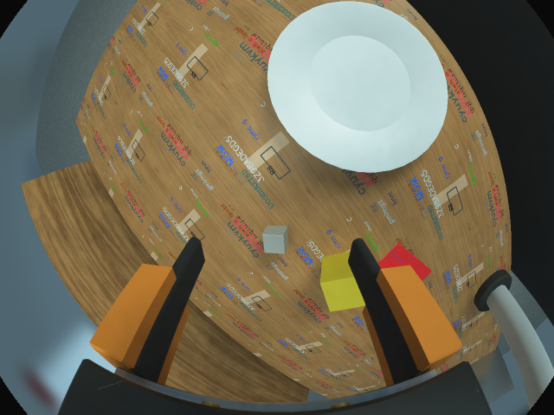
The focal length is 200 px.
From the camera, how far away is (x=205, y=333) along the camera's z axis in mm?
522

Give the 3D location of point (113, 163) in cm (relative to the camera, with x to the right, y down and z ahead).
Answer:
(-31.4, -8.4, 29.3)

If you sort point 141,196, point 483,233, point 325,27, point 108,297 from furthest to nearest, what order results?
point 108,297, point 141,196, point 483,233, point 325,27

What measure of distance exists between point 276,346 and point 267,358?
8.0 centimetres

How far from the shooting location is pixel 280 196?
0.238 metres

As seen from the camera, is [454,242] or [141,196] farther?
[141,196]

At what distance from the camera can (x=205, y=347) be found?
487 millimetres

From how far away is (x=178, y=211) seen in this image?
28.6 centimetres

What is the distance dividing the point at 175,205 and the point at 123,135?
6.57 inches

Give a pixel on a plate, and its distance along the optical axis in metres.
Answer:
(357, 86), 0.170 metres

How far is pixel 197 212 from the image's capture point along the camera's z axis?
10.91 inches

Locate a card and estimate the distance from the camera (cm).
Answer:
(403,258), 22.7 cm

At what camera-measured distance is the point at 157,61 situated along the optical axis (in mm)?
206

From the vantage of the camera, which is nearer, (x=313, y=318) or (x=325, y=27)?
(x=325, y=27)

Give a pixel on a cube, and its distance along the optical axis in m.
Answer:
(275,239), 0.231 m

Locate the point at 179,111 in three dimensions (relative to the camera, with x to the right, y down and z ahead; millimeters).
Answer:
(-131, -130, 228)

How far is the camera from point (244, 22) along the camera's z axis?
168 millimetres

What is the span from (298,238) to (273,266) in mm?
61

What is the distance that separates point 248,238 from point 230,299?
144 millimetres

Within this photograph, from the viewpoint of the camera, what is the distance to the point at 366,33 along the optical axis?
0.465 ft

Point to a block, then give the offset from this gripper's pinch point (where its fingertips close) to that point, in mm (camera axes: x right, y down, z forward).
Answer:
(339,283), offset (69, 53, 77)
